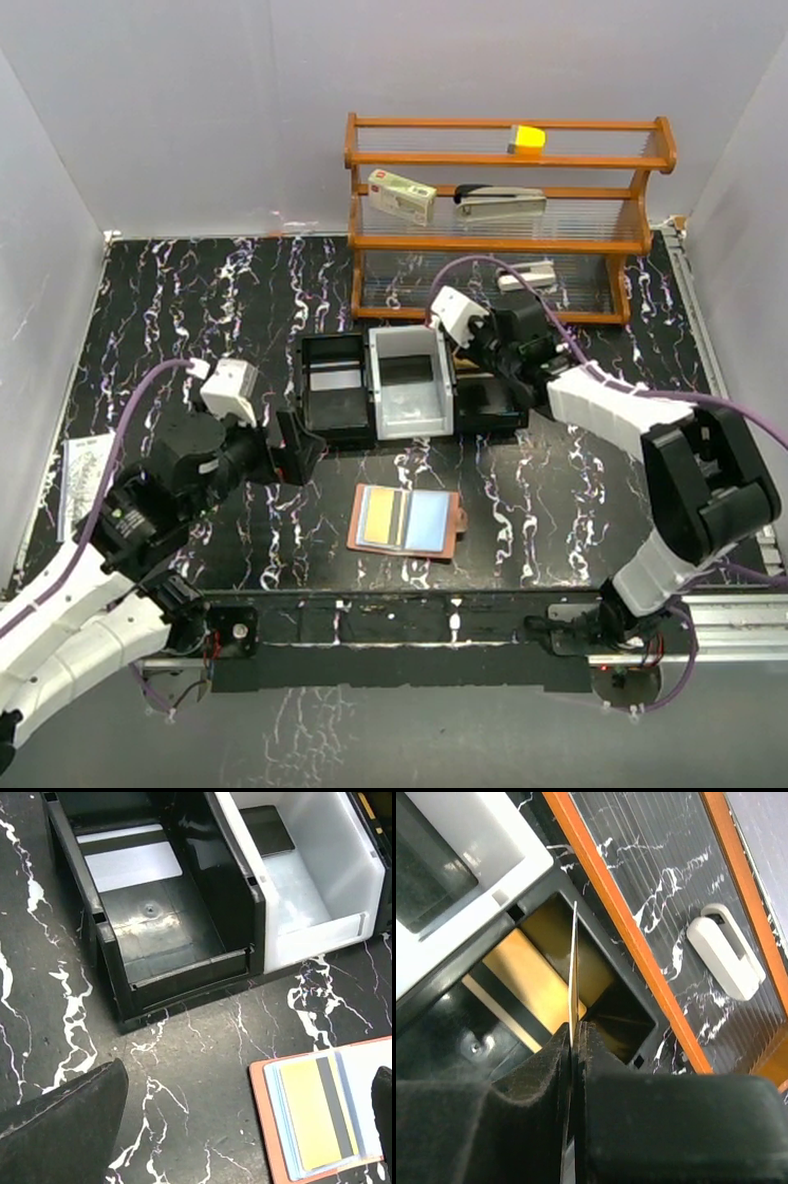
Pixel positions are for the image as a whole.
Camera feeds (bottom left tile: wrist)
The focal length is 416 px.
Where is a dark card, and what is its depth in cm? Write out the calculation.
Location: (271, 831)
Opposite edges: (257, 808), (278, 854)
Size in pixels = sqrt((278 - 257)^2 + (854 - 808)^2) = 51 px
Physical size: about 5.3 cm
Distance from the camera = focal length * physical size / size in pixels = 416 * 5.3 / 51 = 43.2 cm
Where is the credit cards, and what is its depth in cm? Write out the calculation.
Location: (339, 1120)
Opposite edges: (305, 1059), (331, 1162)
Size in pixels = sqrt((331 - 305)^2 + (1162 - 1059)^2) = 106 px
Physical size: about 8.7 cm
Distance from the camera = focal length * physical size / size in pixels = 416 * 8.7 / 106 = 34.1 cm
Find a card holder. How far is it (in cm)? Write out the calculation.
Location: (263, 1120)
Opposite edges: (346, 1045), (371, 1162)
Size in pixels = sqrt((371 - 346)^2 + (1162 - 1045)^2) = 120 px
Physical size: about 10.2 cm
Distance from the camera = focal length * physical size / size in pixels = 416 * 10.2 / 120 = 35.4 cm
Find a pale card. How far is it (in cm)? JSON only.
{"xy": [133, 866], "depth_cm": 35.6}
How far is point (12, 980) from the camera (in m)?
0.302
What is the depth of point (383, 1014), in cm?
40.8
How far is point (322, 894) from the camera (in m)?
0.412
